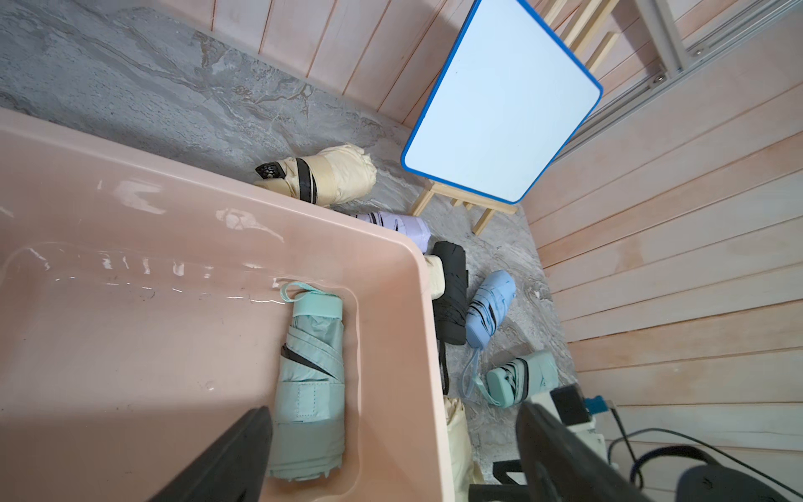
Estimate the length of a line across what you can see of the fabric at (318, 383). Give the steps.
True span ≈ 5.9 cm
Edge pixels: (279, 380), (343, 385)
Apparent span = √((343 - 279)² + (385 - 380)²) = 64 px
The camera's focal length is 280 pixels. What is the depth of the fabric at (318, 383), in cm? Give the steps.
Distance from the camera = focal length × true span / apparent span = 280 × 5.9 / 64 = 25.8 cm
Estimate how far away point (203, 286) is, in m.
0.271
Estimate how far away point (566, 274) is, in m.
0.704
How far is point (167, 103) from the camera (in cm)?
31.4
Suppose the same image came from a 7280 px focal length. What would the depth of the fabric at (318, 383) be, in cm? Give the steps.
Distance from the camera = focal length × true span / apparent span = 7280 × 5.9 / 64 = 671.1 cm
